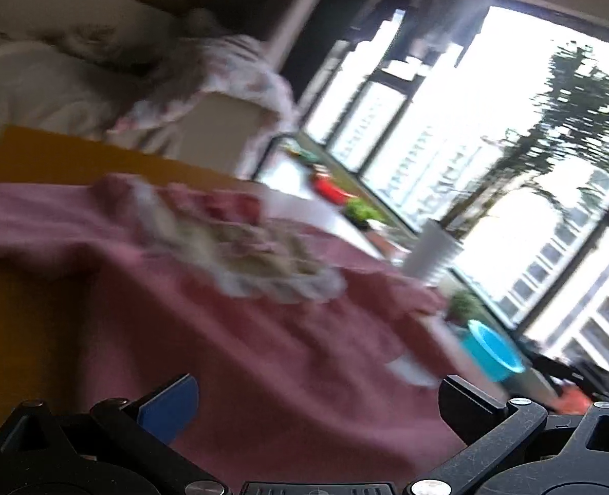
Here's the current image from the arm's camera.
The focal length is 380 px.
### Which is farther out, the spot at pixel (x=99, y=321) or the spot at pixel (x=352, y=177)?
The spot at pixel (x=352, y=177).

### Which of the spot at pixel (x=522, y=233) and the spot at pixel (x=276, y=66) is at the greater distance from the camera?
The spot at pixel (x=522, y=233).

### what depth is the spot at pixel (x=401, y=42) at
Around 2.7 meters.

### Along the viewing direction, how far away is the spot at pixel (x=53, y=24)?
Around 1.0 meters.

